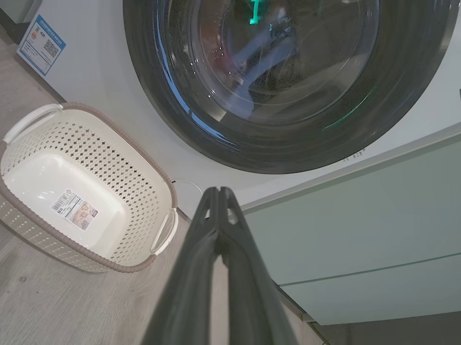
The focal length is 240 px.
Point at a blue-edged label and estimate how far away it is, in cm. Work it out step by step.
Pixel: (43, 44)
Opposite edges: (27, 35), (57, 56)
Size in the image = sqrt((57 - 27)^2 + (56 - 35)^2) = 37 px
True size: about 7.6 cm
Depth = focal length * true size / size in the image = 240 * 7.6 / 37 = 49.3 cm
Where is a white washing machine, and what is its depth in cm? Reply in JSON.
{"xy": [263, 90], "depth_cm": 45.5}
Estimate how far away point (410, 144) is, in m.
0.441
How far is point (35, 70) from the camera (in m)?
0.513
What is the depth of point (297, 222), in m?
0.641
